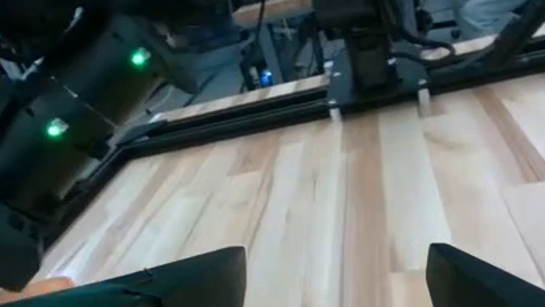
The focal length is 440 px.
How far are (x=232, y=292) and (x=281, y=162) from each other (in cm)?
39.8

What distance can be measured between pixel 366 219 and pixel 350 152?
0.403 feet

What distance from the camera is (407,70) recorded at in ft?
1.803

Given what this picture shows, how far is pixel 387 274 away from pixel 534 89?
30.8cm

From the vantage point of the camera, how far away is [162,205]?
1.577ft

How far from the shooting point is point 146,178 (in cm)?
56.3

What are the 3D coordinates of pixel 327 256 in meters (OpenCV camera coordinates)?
(0.042, 0.078, 0.322)

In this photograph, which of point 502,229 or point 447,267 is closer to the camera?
point 447,267

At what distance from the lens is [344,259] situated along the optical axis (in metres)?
0.313

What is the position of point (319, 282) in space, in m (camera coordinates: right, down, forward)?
(0.033, 0.091, 0.299)

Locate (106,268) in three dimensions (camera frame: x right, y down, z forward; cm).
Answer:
(-15.2, 10.6, 39.9)

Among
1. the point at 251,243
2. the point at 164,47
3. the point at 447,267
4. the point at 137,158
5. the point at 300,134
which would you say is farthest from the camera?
the point at 137,158

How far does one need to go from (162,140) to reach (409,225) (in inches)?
16.20

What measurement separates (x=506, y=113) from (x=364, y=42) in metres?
0.182

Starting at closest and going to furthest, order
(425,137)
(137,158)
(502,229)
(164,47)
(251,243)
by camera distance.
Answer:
(164,47) < (502,229) < (251,243) < (425,137) < (137,158)

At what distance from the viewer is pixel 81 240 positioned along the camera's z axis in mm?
469

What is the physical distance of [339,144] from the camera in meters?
0.486

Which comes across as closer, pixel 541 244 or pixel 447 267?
pixel 447 267

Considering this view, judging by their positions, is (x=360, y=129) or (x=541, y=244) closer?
(x=541, y=244)

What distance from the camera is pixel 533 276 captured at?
0.246 meters

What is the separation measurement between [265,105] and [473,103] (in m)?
0.283

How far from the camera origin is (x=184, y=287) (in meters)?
0.071

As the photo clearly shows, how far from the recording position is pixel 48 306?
0.056 meters
